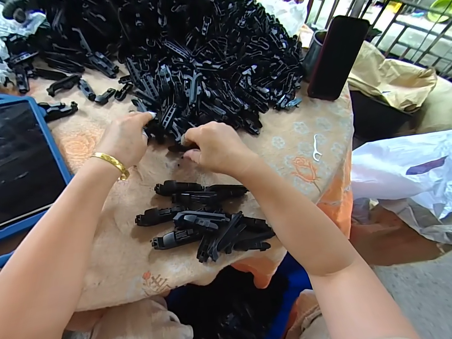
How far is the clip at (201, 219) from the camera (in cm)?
28.1
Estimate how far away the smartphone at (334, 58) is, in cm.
45.6
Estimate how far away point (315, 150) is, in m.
0.41
